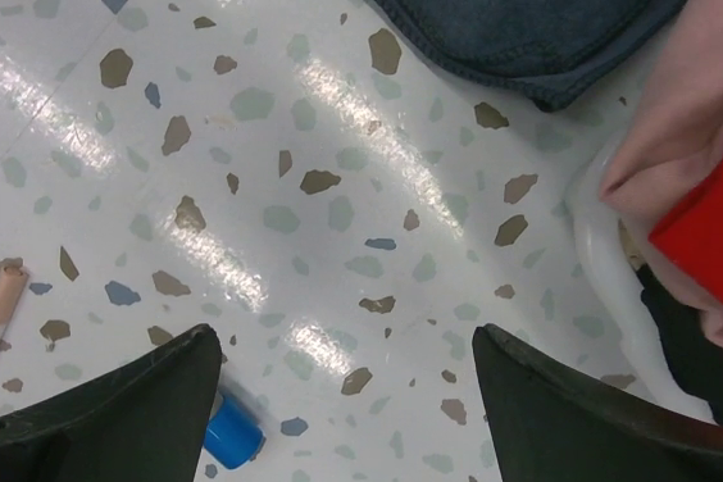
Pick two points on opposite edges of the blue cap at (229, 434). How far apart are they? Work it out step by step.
Actual span ≈ 2.6 cm
Edge pixels: (212, 453), (248, 415)
Span in the image = √((248 − 212)² + (453 − 415)²) = 52 px
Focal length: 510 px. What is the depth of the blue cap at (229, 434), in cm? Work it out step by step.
Distance from the camera = focal length × actual span ÷ span in the image = 510 × 2.6 ÷ 52 = 25.5 cm
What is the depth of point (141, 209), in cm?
25.8
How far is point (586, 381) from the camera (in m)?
0.10
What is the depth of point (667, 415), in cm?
8.3
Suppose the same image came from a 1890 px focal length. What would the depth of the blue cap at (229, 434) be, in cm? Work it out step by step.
Distance from the camera = focal length × actual span ÷ span in the image = 1890 × 2.6 ÷ 52 = 94.5 cm
